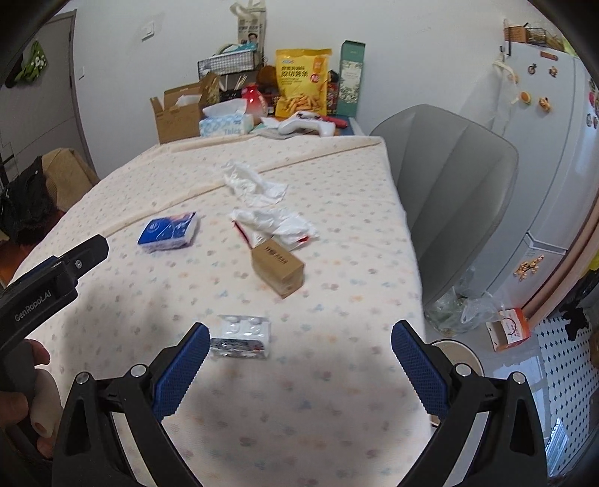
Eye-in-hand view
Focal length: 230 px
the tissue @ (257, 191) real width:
5 centimeters
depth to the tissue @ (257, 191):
32 centimeters
